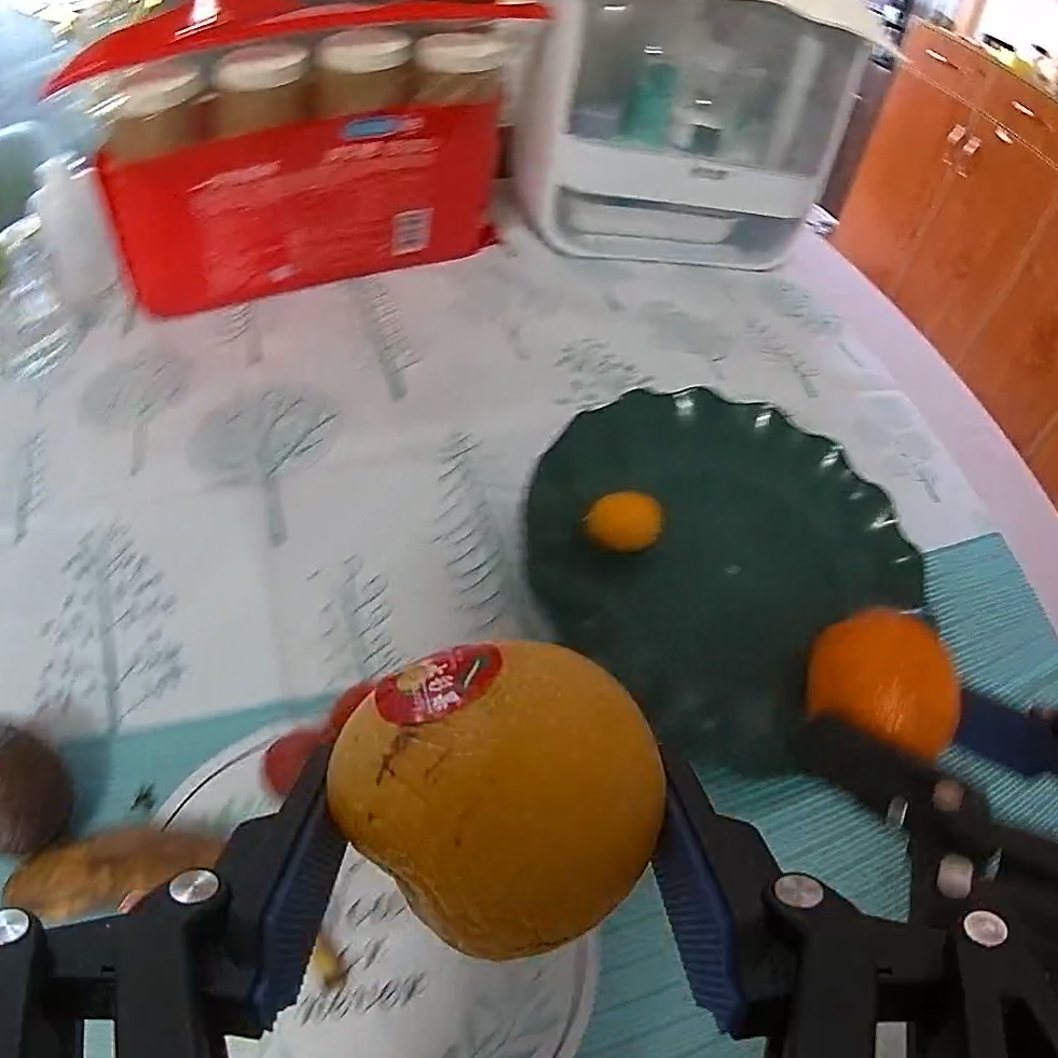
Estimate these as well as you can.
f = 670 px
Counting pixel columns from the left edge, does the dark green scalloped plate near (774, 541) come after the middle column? Yes.
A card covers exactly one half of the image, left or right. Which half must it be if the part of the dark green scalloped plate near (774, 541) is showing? Left.
